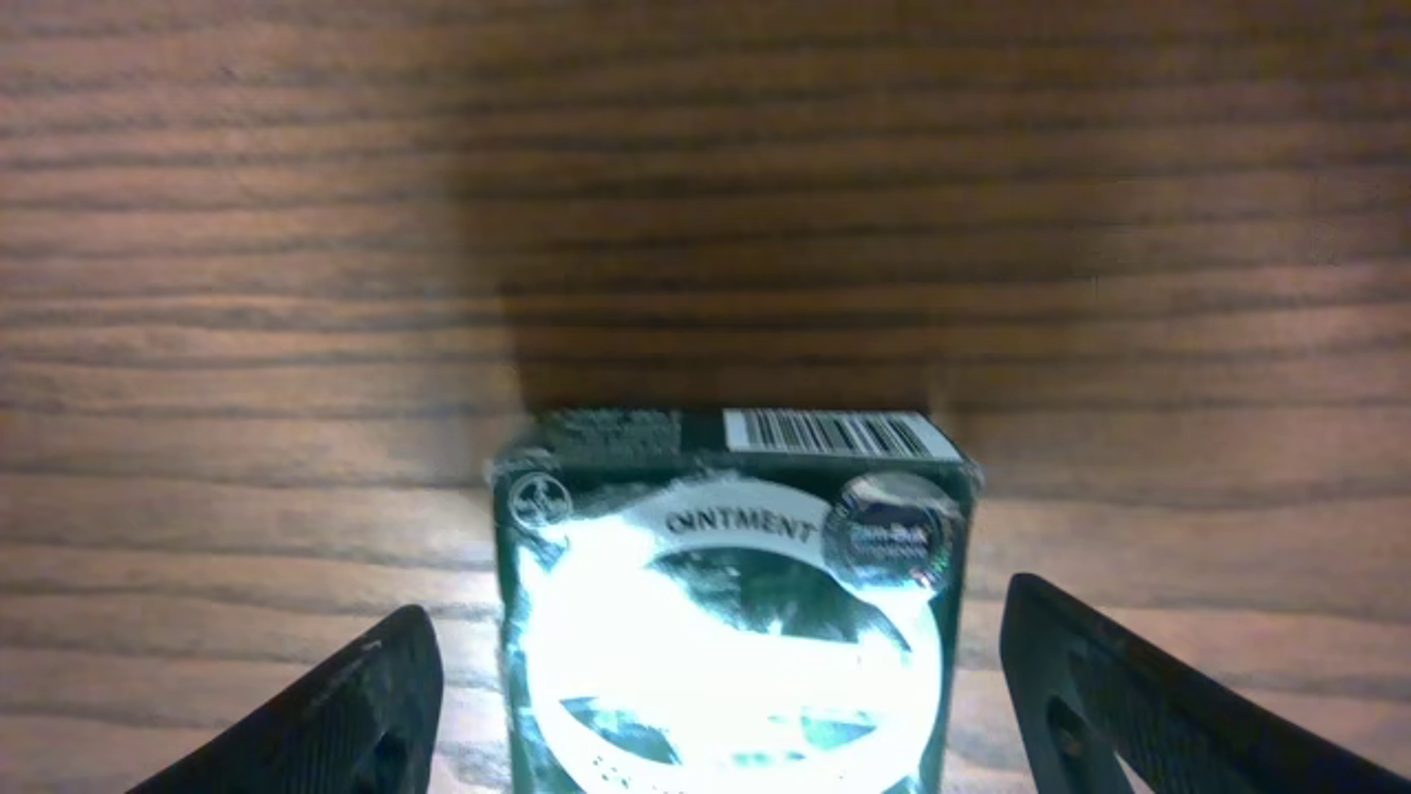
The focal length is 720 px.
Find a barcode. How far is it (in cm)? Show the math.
Pixel: (894, 433)
Endpoints: (726, 431), (942, 436)
Apparent size = √((942 − 726)² + (436 − 431)²) = 216 px
True size ≈ 3.1 cm
Distance from the camera = focal length × true size / apparent size = 720 × 3.1 / 216 = 10.3 cm
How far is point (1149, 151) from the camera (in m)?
0.102
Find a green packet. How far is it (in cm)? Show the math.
Pixel: (733, 541)
Endpoints: (505, 601), (957, 601)
Apparent size = 957 − 505 = 452 px
True size ≈ 5.9 cm
Distance from the camera = focal length × true size / apparent size = 720 × 5.9 / 452 = 9.4 cm
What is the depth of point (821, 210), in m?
0.105
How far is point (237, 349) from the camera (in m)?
0.112
